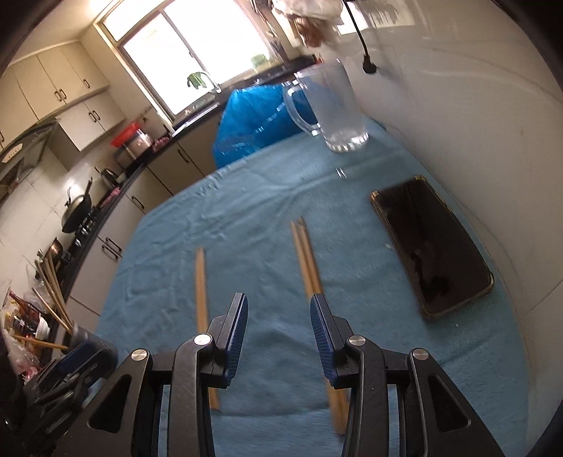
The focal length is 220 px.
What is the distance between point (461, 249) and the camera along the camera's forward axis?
145mm

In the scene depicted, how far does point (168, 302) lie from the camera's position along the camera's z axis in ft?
0.96

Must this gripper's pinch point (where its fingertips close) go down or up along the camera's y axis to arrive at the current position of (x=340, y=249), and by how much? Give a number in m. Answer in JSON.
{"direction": "up", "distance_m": 0.030}

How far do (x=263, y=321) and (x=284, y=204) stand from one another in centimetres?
17.1

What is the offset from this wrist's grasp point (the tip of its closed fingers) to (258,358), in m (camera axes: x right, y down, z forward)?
(-0.019, 0.074, 0.057)

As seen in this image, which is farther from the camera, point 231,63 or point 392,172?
point 231,63

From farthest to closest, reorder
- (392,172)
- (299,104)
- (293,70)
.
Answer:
1. (293,70)
2. (299,104)
3. (392,172)

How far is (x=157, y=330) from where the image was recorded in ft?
0.88

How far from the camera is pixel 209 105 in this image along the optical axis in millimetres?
1487

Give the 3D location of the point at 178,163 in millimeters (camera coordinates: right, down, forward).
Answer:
(-741, -591, 1417)

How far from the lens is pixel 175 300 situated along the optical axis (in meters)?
0.29

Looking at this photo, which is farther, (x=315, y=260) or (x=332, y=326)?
(x=315, y=260)

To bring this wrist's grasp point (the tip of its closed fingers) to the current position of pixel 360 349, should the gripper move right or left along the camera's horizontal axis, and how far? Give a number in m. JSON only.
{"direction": "right", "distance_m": 0.030}

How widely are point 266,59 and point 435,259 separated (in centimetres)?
192.4

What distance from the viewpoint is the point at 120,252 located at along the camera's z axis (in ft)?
3.40

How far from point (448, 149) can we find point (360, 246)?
0.966 ft

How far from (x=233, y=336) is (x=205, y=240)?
284 mm

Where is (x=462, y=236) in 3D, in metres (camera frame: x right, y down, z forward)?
(0.175, -0.006, 0.148)

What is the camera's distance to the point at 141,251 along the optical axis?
1.487 ft

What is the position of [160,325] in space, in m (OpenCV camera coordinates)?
(-0.173, 0.122, 0.270)

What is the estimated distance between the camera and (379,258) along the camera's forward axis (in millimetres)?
195

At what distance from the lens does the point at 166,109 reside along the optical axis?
5.232 feet

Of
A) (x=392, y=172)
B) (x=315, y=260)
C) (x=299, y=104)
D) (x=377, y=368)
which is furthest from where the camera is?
(x=299, y=104)

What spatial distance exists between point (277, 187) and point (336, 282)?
199 millimetres

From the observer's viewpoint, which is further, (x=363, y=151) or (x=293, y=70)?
(x=293, y=70)

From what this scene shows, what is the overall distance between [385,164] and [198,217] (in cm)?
34.8

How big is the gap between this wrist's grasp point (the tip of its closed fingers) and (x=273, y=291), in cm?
10.0
